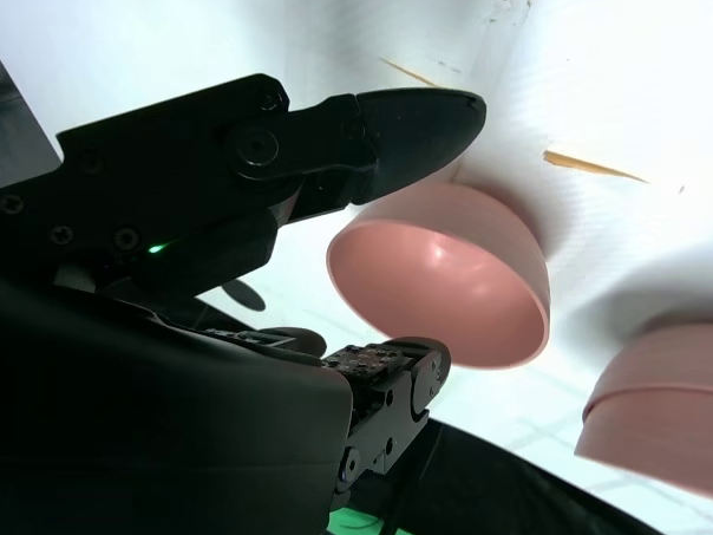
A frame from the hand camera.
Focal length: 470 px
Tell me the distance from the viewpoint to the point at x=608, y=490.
0.465 meters.
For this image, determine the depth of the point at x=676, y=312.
0.245 meters.
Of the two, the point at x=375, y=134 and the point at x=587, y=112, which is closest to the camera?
The point at x=375, y=134.
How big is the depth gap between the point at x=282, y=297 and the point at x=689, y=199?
0.260 meters.
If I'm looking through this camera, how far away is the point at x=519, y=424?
0.444 meters.
